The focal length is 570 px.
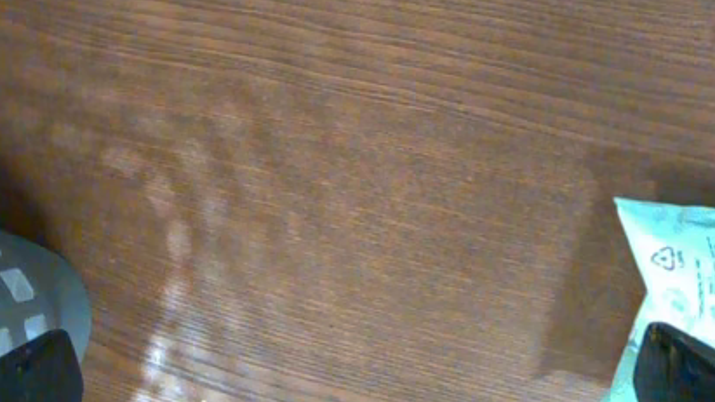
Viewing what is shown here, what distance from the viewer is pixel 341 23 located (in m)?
0.272

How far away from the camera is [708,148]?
24.1 centimetres

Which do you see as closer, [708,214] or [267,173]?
[708,214]

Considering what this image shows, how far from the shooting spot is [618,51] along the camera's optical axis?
0.805 ft

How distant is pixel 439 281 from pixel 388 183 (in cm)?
5.2

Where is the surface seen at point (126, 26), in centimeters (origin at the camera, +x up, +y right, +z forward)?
(9.4, -12.5, 29.8)

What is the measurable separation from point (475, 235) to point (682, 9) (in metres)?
0.135

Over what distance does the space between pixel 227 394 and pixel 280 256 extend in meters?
0.080

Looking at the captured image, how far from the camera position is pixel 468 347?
0.894ft

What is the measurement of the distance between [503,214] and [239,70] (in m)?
0.150

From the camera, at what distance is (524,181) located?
0.260 m

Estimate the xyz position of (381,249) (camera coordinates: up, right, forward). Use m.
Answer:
(-0.023, 0.012, 0.278)

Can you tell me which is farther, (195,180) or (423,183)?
(195,180)

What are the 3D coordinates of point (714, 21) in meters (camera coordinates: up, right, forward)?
(0.077, 0.154, 0.236)

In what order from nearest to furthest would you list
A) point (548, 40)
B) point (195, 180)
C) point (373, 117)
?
point (548, 40)
point (373, 117)
point (195, 180)

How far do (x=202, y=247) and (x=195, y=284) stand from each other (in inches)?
0.79

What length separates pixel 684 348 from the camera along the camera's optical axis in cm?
8.6

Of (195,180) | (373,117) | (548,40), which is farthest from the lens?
(195,180)

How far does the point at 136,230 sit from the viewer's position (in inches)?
12.10

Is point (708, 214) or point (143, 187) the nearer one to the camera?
point (708, 214)

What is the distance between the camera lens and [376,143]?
0.898ft

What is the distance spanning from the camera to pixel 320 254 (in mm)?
285

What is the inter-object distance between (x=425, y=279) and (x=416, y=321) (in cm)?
2.1
